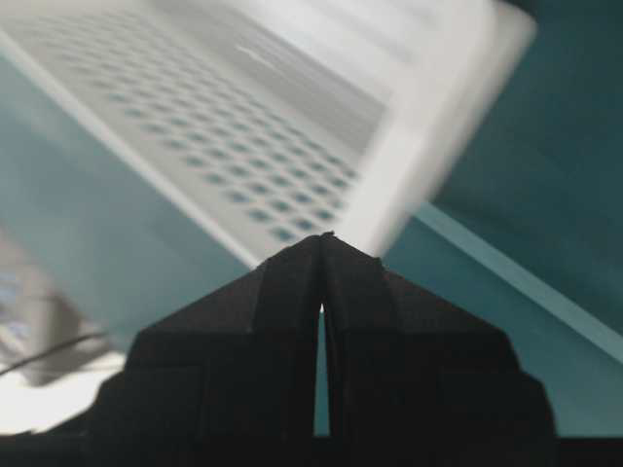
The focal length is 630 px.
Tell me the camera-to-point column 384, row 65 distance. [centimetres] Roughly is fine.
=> 36 centimetres or so.
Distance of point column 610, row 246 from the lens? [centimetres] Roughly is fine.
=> 32 centimetres from the camera.
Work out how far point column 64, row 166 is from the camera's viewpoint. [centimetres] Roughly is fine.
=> Point column 64, row 166 sits about 58 centimetres away.
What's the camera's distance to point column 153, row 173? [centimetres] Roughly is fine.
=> It's 30 centimetres away.
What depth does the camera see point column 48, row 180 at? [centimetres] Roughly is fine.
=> The depth is 60 centimetres.
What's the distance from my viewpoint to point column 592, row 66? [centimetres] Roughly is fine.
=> 31 centimetres, roughly.
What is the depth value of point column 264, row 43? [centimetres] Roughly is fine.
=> 41 centimetres or so.
